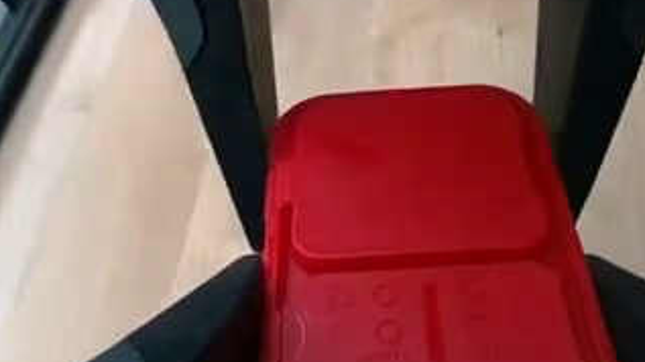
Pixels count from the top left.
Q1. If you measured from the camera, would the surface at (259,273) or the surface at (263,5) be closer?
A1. the surface at (259,273)

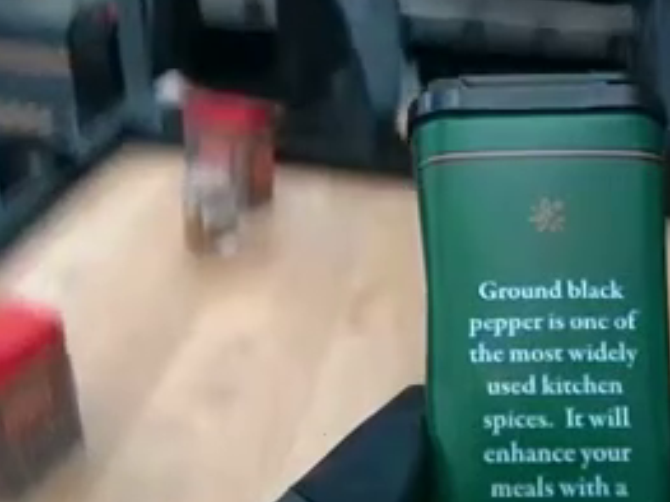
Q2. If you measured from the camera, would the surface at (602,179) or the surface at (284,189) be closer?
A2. the surface at (602,179)

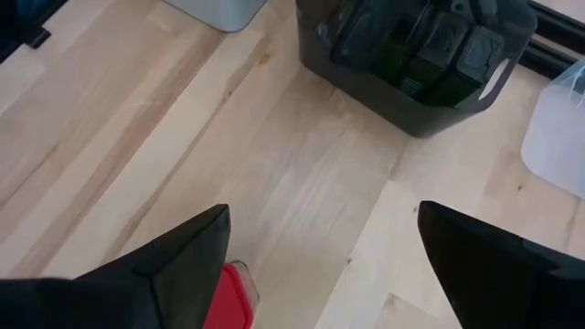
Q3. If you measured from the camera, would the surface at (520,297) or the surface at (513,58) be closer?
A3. the surface at (520,297)

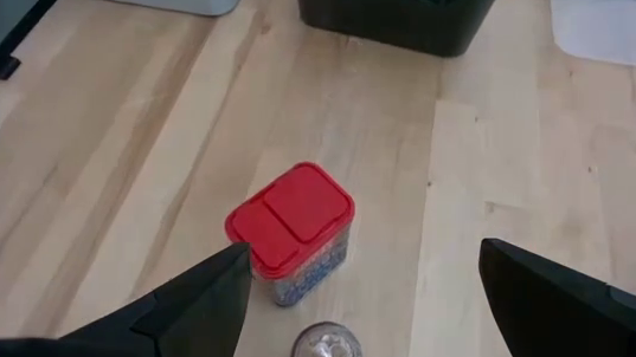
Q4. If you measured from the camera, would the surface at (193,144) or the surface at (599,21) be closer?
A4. the surface at (193,144)

